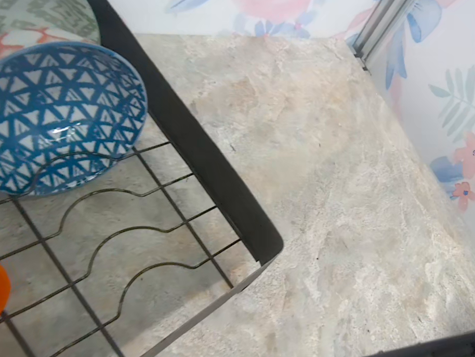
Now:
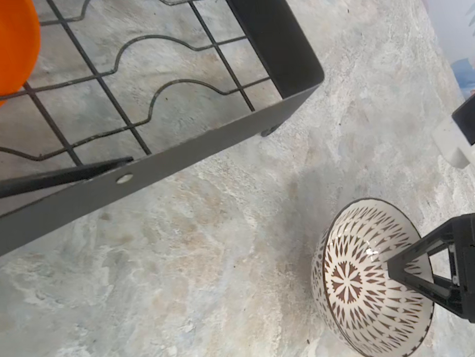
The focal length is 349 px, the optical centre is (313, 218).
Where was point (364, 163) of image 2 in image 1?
[345, 293]
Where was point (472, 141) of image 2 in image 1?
moved
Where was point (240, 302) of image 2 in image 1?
out of view
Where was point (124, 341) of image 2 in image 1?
out of view
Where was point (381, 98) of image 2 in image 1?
[359, 220]
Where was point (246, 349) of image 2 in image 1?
out of view
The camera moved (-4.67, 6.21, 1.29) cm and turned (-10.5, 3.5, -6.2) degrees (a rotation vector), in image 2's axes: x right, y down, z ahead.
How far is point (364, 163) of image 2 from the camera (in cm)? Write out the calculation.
In image 1: (345, 293)
Lens distortion: small, but non-square pixels can throw off triangulation
Estimated depth ≈ 36.9 cm
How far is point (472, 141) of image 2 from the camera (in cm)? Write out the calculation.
In image 1: it moved, so can't triangulate
Estimated depth ≈ 24.2 cm
